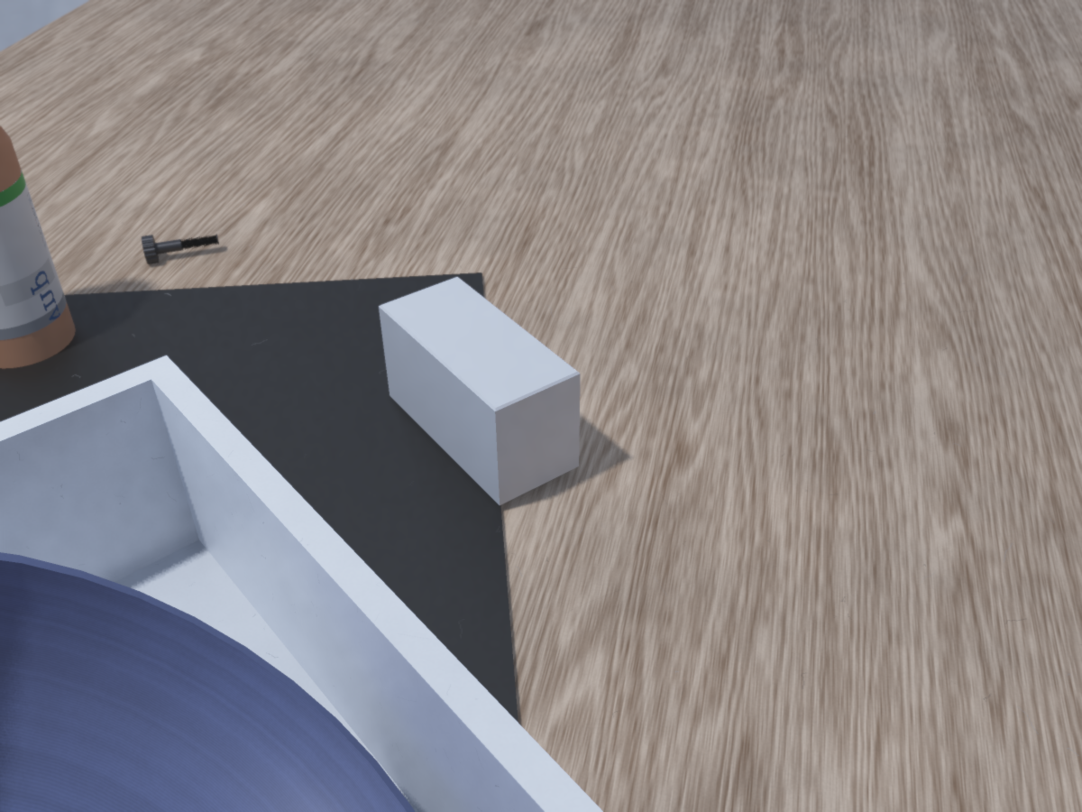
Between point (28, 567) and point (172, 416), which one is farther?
point (172, 416)

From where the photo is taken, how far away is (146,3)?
0.875m

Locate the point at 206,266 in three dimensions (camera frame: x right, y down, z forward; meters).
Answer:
(-0.171, -0.071, 0.541)

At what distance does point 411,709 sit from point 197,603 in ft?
0.419

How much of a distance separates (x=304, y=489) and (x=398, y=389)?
0.060 metres

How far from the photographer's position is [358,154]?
64.3 cm

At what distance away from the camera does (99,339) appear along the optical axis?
48.6cm

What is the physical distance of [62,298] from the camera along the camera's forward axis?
1.567 ft

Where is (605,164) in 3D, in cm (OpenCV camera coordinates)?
(3.8, -14.3, 62.9)

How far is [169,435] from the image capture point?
348 mm

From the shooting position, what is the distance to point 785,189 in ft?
1.974

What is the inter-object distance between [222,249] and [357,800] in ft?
1.194

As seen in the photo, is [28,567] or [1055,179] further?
[1055,179]

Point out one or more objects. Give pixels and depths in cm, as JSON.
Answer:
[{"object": "box", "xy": [482, 388], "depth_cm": 37.7}]

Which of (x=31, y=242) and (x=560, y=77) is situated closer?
(x=31, y=242)

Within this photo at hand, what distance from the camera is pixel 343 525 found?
1.278 ft

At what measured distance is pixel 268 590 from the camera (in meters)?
0.329
